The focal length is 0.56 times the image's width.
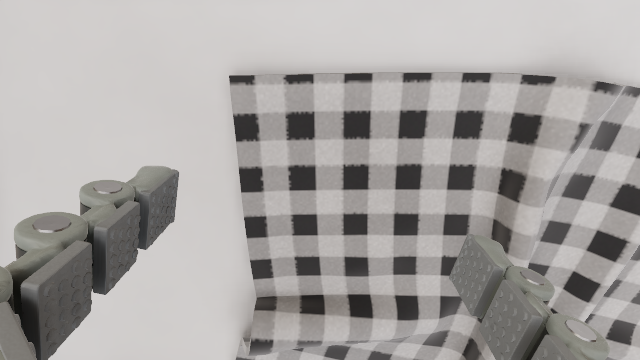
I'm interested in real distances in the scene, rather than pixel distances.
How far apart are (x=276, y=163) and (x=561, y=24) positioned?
0.490 ft

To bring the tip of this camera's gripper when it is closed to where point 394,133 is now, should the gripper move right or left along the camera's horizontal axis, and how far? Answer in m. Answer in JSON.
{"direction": "right", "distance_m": 0.037}

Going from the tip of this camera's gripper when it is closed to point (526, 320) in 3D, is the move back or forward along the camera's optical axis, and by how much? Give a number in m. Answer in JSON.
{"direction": "back", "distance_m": 0.042}

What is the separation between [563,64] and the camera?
0.175 m

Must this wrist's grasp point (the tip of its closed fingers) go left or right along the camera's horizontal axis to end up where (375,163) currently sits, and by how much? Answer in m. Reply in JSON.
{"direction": "right", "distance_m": 0.028}

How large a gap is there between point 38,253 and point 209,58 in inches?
4.72

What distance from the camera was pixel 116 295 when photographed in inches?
8.90

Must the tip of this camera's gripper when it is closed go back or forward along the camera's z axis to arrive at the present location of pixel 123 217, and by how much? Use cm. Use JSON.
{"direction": "back", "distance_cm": 4.5}

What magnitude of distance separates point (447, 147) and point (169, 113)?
0.466 ft

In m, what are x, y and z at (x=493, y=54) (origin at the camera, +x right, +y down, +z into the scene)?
(0.082, -0.059, 0.173)

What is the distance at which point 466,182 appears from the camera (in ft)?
0.632

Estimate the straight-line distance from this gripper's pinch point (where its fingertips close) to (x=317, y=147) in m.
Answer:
0.052

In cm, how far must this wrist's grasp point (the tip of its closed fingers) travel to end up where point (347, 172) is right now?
5.1

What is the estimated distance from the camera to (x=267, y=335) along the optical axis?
0.198 meters

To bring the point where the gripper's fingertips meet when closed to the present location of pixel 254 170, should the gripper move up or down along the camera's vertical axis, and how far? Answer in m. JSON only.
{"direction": "up", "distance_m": 0.024}

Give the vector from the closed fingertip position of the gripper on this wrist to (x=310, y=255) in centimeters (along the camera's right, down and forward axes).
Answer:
(-0.6, 2.5, 6.1)

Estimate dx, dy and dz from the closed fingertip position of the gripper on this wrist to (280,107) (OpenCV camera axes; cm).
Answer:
(-2.0, -5.4, 3.1)

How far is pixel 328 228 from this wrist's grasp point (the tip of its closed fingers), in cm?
5.6

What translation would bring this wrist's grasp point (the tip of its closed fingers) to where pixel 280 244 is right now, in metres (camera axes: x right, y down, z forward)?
(-0.023, 0.018, 0.059)

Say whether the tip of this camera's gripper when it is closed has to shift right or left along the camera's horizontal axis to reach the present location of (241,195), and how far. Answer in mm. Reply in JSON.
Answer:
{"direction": "left", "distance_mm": 42}
